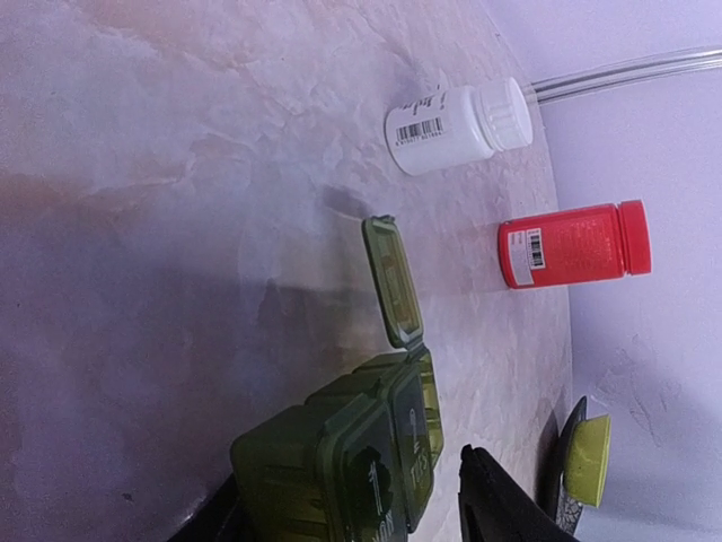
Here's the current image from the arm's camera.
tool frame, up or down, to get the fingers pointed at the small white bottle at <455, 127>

up

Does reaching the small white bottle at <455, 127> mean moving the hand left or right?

right

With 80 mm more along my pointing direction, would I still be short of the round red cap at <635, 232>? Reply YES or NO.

YES

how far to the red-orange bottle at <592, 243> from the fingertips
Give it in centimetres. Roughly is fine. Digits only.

21

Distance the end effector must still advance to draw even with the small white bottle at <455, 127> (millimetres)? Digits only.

95

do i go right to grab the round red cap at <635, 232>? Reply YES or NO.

YES

